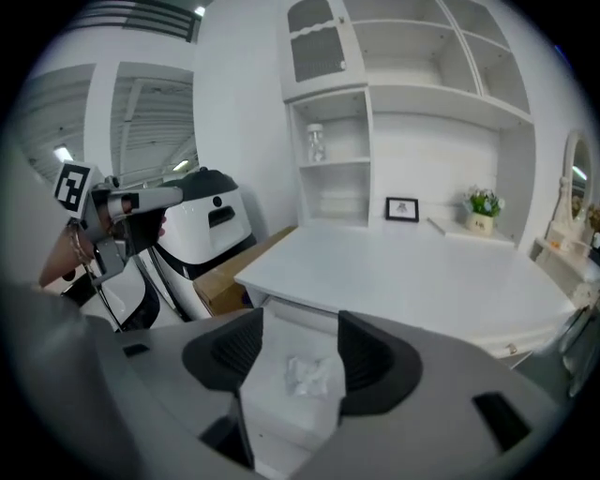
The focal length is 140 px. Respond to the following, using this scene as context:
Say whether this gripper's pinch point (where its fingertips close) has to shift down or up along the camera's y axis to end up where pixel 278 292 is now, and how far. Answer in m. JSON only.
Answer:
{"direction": "down", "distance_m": 0.053}

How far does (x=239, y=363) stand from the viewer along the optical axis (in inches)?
2.49

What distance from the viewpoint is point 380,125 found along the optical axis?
0.484 metres

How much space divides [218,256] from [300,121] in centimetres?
71.3

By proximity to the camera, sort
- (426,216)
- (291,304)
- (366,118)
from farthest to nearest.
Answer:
(426,216)
(366,118)
(291,304)

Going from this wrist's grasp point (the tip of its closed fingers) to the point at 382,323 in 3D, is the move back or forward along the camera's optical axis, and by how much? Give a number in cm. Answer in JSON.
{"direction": "back", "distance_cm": 4.1}

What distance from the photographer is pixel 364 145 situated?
1.808 ft

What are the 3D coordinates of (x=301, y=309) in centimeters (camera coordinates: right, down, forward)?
(-0.1, 18.4, 35.7)

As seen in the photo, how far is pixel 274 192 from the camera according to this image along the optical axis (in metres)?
0.858

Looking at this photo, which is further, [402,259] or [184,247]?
[184,247]

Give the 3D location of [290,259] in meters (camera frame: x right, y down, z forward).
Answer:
(-0.031, 0.049, 0.379)

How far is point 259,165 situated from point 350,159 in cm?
62.8

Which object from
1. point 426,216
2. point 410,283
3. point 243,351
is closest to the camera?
point 243,351

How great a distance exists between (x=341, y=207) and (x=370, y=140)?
1.247 ft

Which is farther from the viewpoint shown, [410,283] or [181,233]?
[181,233]

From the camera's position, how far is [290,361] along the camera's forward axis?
294 mm

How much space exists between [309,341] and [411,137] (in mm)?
880

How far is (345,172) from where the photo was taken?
63.9cm

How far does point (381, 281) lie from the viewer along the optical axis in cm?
26.3

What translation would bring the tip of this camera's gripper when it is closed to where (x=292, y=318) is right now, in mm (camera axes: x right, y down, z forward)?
(-19, 178, 286)

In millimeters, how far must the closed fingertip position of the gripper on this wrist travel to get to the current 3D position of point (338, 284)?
192

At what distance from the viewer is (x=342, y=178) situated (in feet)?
2.157

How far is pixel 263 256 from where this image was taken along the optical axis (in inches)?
16.06

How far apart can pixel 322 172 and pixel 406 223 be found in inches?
18.66

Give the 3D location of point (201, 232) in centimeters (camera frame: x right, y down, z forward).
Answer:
(-45.3, -4.2, 55.6)

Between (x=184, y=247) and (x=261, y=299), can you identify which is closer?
(x=261, y=299)

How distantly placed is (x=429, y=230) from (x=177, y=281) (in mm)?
1176
